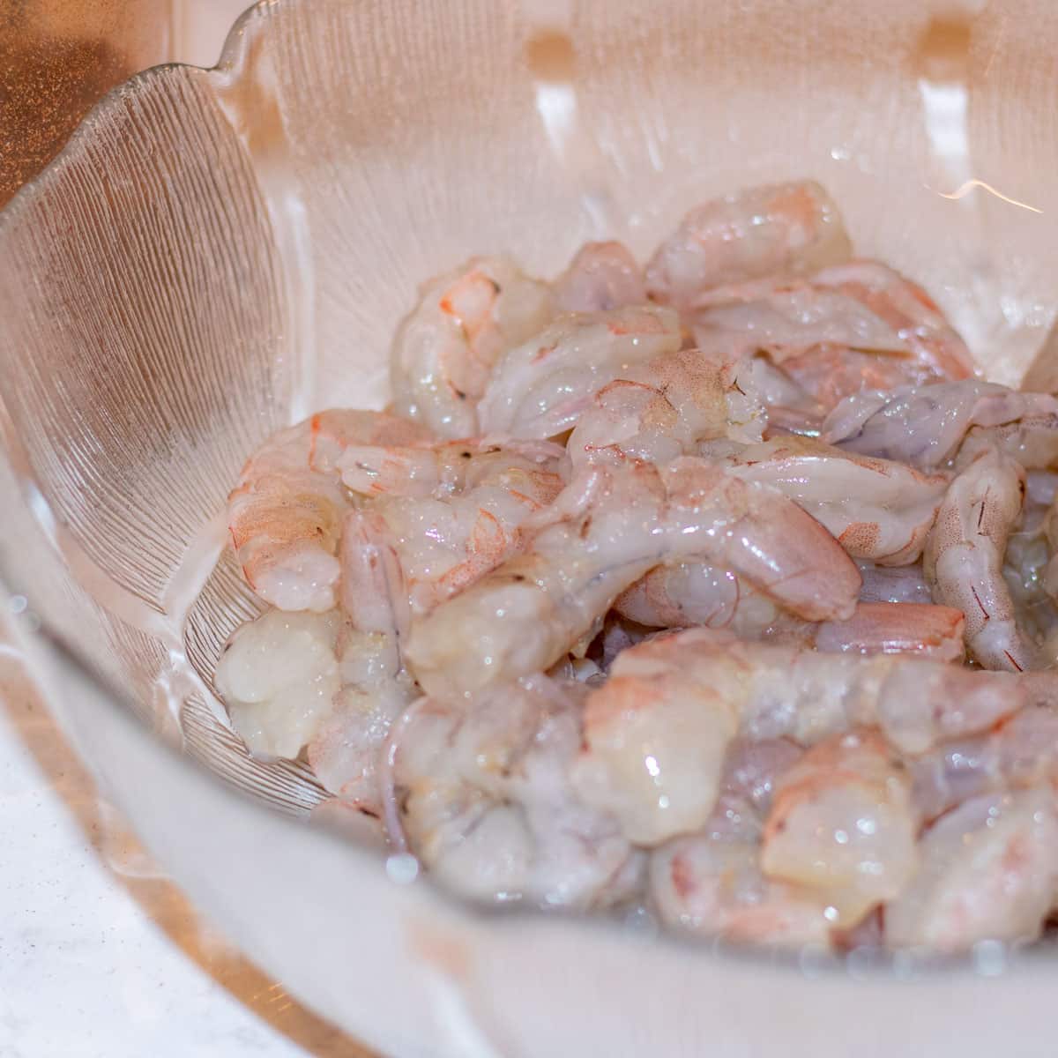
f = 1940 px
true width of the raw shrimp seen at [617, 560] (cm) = 1.9
